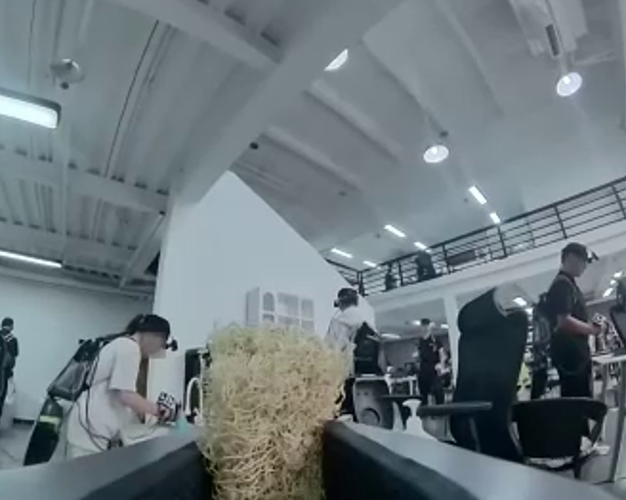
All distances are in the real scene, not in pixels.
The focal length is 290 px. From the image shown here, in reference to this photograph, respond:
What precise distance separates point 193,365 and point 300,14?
2.356 m

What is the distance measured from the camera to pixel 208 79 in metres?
1.692

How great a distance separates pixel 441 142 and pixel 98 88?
21.012ft

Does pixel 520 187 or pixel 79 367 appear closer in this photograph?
pixel 79 367

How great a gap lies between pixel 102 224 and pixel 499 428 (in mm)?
4222

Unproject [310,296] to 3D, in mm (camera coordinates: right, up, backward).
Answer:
(-38, -682, -4183)

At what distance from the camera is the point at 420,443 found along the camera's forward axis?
0.075 m

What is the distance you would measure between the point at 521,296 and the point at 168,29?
21.026 feet

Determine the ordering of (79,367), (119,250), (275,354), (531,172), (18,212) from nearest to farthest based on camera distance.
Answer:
(275,354) < (79,367) < (18,212) < (119,250) < (531,172)

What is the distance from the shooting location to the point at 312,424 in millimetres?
91

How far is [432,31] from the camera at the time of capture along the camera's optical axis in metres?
3.971

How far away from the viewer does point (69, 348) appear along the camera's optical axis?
3.389m

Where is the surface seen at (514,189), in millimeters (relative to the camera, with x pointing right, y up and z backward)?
(4133, 1291, -5389)

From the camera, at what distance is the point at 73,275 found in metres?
3.802

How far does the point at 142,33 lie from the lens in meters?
1.303

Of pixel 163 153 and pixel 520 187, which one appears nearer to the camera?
pixel 163 153

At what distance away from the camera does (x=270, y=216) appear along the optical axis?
4.302 metres

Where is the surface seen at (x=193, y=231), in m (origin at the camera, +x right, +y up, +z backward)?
(-1.068, 0.177, -2.467)

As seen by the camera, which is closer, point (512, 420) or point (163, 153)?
point (512, 420)

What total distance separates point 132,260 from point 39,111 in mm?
2719

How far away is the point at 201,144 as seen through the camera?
2046 mm

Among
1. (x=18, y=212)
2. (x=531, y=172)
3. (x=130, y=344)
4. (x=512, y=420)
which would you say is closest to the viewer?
(x=512, y=420)

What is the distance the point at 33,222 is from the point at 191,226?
263.7 centimetres
